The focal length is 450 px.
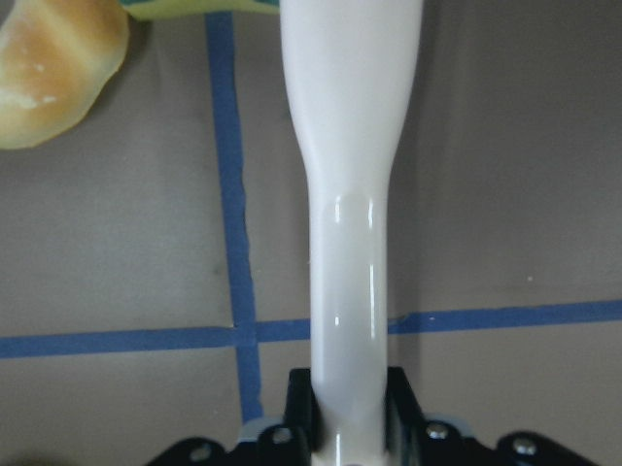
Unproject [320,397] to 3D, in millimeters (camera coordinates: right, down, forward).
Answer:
(1, 50, 134)

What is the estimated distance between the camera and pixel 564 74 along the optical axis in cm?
17.6

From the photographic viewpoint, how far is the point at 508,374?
0.208 m

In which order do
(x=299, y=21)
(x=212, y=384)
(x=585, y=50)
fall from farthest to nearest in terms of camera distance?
(x=212, y=384) → (x=585, y=50) → (x=299, y=21)

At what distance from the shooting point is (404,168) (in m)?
0.182

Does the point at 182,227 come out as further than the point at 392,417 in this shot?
Yes

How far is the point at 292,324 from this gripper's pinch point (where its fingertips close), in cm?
4.6

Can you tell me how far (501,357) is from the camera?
0.206m

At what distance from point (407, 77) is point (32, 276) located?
166 mm

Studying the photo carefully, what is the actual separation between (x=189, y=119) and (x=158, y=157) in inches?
0.75

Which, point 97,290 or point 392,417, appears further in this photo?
point 97,290

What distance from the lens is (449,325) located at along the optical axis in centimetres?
20.0

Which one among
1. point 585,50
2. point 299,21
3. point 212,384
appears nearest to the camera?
point 299,21

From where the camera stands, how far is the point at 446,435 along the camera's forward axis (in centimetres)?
11.1

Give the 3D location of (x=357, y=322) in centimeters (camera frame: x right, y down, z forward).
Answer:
(1.2, 2.7, 12.9)

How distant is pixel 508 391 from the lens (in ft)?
0.691

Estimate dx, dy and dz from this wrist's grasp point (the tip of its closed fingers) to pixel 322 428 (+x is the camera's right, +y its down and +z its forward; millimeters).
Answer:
(-9, -1, -26)

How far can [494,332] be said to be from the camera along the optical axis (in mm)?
202

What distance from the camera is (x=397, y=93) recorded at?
0.417 ft

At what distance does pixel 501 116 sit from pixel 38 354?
21.9 centimetres

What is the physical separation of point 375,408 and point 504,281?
0.097 m

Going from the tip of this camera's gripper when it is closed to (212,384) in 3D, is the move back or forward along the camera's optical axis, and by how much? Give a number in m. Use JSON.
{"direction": "forward", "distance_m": 0.042}

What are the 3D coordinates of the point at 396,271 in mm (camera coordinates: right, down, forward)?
(34, 18, 193)

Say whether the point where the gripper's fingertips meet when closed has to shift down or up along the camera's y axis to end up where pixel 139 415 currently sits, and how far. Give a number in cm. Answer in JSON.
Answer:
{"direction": "down", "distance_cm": 2.4}

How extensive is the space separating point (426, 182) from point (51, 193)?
0.149 meters

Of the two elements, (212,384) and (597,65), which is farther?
(212,384)

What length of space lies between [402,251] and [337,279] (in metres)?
0.070
